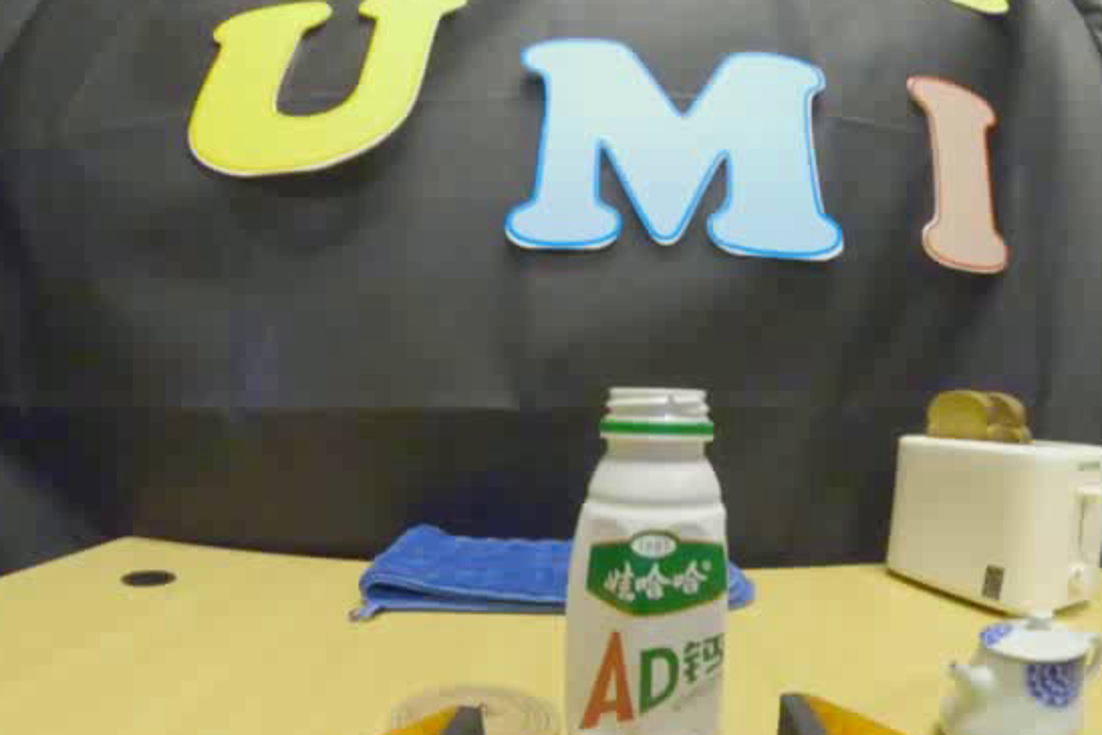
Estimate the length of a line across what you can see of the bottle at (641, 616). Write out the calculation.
Actual size ≈ 5.9 cm
Opposite edges: (568, 614), (727, 619)
Apparent size = √((727 − 568)² + (619 − 614)²) = 159 px
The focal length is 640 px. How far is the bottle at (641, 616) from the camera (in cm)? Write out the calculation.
Depth = focal length × actual size / apparent size = 640 × 5.9 / 159 = 23.7 cm
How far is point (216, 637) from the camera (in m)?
0.416
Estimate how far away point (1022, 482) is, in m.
0.467
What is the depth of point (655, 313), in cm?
67.2
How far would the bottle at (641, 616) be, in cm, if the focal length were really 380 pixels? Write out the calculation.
Depth = focal length × actual size / apparent size = 380 × 5.9 / 159 = 14.1 cm
